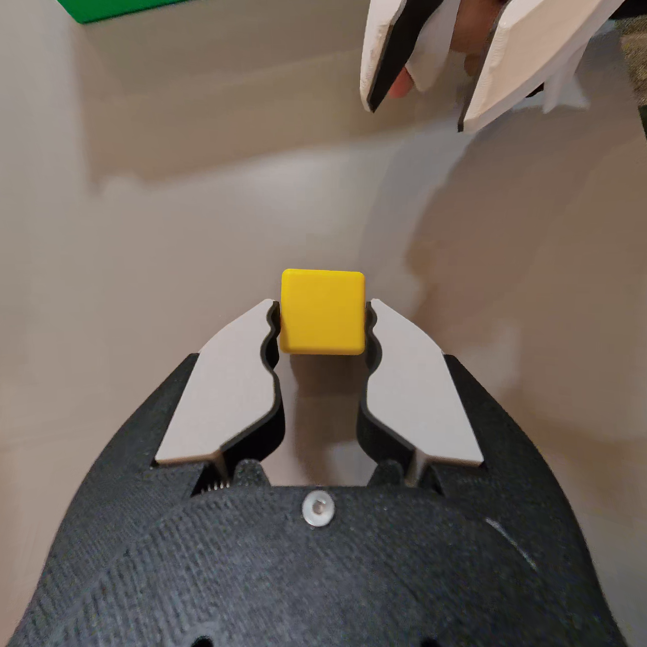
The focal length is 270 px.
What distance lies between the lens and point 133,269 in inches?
7.25

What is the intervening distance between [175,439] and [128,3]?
0.31m

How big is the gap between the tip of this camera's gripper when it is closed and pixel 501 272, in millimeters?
122

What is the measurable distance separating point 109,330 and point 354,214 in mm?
180

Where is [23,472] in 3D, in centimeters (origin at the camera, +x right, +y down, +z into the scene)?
(-18.9, 9.4, 17.1)

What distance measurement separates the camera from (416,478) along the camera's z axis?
65mm

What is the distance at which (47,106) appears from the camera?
0.657 feet

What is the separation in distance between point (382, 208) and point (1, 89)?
29.8 centimetres

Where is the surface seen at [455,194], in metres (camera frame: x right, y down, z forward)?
(0.088, -0.086, 0.181)

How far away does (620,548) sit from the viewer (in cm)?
15.3

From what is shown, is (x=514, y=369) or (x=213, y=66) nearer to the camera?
(x=514, y=369)

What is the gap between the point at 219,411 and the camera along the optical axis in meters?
0.07

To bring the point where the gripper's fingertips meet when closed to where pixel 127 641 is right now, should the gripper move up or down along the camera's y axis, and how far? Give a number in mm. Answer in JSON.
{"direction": "down", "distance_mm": 52}

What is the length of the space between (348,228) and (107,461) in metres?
0.17

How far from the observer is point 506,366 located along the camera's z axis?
6.59 inches

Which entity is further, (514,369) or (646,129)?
(646,129)

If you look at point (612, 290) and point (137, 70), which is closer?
point (612, 290)

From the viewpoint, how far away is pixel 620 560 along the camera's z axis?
0.15 m

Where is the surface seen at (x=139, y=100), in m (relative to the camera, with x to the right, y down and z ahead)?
(-0.134, -0.162, 0.198)

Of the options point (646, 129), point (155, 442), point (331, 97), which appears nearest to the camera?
point (155, 442)

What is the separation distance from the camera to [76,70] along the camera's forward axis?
20.3cm

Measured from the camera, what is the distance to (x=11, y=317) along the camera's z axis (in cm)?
18.3

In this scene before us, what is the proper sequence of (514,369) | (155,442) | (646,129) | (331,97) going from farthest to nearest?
1. (646,129)
2. (331,97)
3. (514,369)
4. (155,442)

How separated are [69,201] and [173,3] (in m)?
0.17

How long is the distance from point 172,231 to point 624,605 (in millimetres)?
349

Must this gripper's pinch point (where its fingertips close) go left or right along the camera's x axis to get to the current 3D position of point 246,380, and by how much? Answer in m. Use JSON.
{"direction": "left", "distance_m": 0.022}

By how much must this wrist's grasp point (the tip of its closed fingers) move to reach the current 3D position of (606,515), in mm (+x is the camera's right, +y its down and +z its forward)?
(164, 120, 11)
